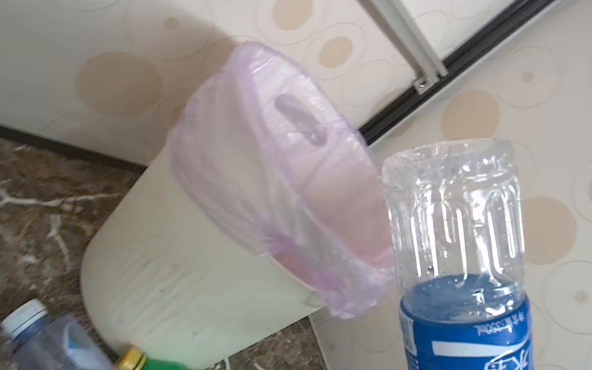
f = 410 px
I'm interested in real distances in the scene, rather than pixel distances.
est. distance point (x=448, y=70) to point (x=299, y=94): 14.6in.
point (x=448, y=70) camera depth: 29.7in.
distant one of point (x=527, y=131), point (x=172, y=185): Point (x=527, y=131).
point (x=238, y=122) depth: 13.0in.
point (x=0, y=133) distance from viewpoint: 20.8in.
